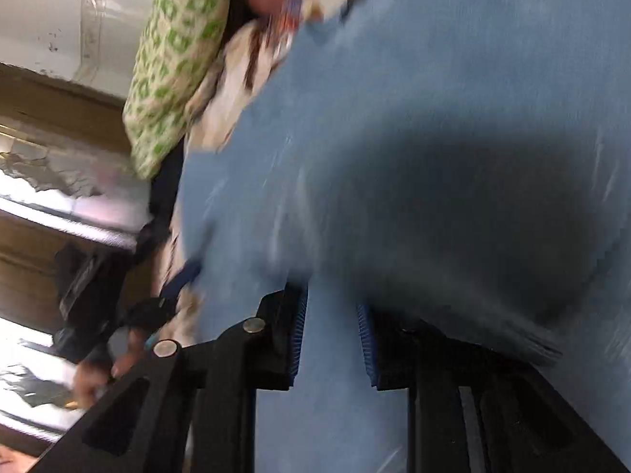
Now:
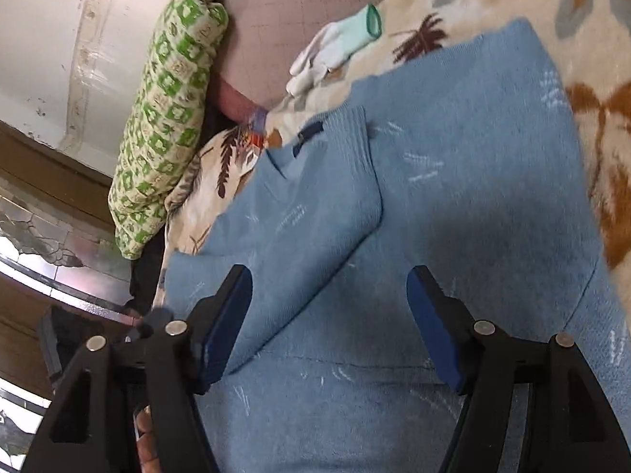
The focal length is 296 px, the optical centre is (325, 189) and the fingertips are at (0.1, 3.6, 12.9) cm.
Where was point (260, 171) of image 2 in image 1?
[296, 52]
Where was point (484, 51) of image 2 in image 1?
out of view
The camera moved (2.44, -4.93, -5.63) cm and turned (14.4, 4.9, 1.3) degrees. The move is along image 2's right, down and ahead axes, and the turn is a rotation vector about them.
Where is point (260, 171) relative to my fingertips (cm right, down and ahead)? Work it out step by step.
Match in image 1: (296, 52)
Lens distortion: too large to triangulate
Depth ~ 35.8 cm
Right of the camera ~ -8.1 cm
Down from the camera ~ -2.2 cm
Offset = (right, down, depth) - fingertips = (-8.1, -2.2, 35.8) - (0.1, 3.6, 12.9) = (-8.2, -5.8, 22.9) cm
Between the fingers? no
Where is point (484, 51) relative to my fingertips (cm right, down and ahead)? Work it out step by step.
Match in image 1: out of view, so can't triangulate
Depth ~ 16.3 cm
Right of the camera ~ 10.7 cm
Down from the camera ~ -9.4 cm
Offset = (right, down, depth) - fingertips = (10.7, -9.4, 16.3) - (0.1, 3.6, 12.9) = (10.6, -13.0, 3.4) cm
Between the fingers? no
